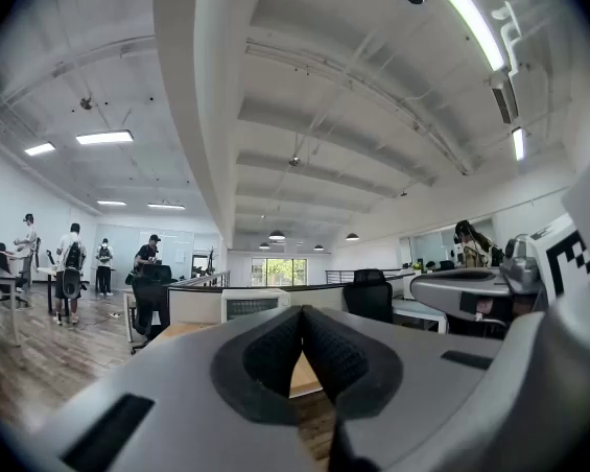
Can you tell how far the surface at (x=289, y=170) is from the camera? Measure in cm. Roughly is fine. around 377 cm
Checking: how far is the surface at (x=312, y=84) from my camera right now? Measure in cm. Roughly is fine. around 169 cm
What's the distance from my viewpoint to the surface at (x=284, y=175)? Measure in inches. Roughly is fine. around 157 in
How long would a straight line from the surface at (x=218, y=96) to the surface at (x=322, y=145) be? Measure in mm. around 2455 mm
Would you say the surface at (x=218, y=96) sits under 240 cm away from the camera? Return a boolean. true
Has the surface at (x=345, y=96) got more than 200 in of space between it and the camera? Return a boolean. false
